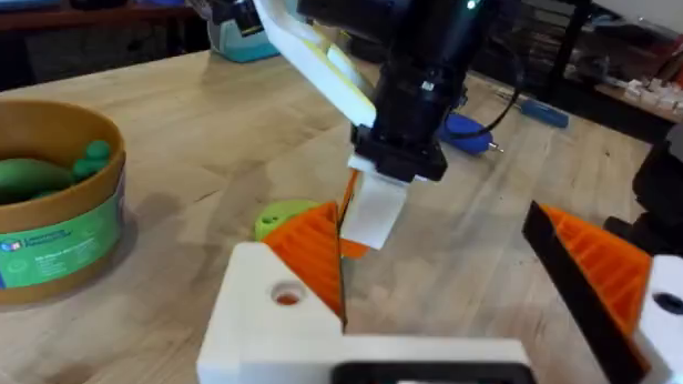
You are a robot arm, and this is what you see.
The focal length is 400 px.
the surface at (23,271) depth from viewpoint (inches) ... 10.3
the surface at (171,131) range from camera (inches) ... 19.8
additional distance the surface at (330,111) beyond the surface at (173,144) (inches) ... 6.2
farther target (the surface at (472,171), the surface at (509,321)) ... surface at (472,171)
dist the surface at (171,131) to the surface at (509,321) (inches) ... 17.1
